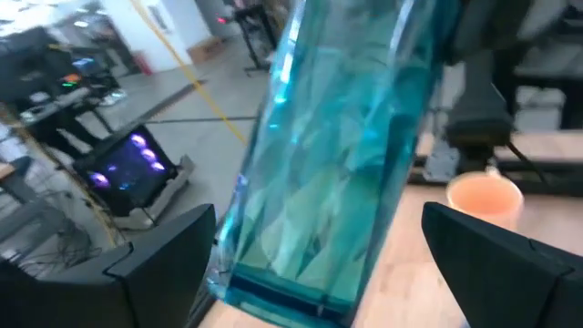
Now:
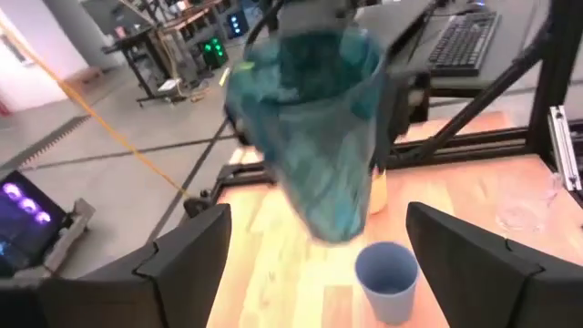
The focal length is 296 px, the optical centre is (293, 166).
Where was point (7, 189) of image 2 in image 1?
[133, 138]
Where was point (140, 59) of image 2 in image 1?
[254, 30]
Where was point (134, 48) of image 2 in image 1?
[248, 18]
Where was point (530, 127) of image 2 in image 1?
out of view
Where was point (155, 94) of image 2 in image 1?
[261, 64]
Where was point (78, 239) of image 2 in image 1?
[180, 190]
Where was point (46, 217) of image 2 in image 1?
[159, 166]
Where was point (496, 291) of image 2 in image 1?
on the gripper
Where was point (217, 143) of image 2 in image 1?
hidden
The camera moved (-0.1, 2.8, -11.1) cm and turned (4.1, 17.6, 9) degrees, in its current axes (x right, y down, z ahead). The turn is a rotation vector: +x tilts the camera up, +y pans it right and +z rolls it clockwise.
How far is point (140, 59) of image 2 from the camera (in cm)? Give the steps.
Same point in image 1: (254, 30)
Lens distortion: small
With the camera's turn undone = (254, 30) rotated by (-4.1, -17.6, -9) degrees = (136, 58)
Parallax in x = 136 - 140 = -4 px, too small to triangulate
Depth ~ 450.1 cm
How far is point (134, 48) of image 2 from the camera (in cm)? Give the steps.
Same point in image 1: (248, 18)
Lens distortion: small
With the camera's turn undone = (248, 18) rotated by (-4.1, -17.6, -9) degrees = (127, 46)
Parallax in x = 127 - 134 = -7 px, too small to triangulate
Depth ~ 430.5 cm
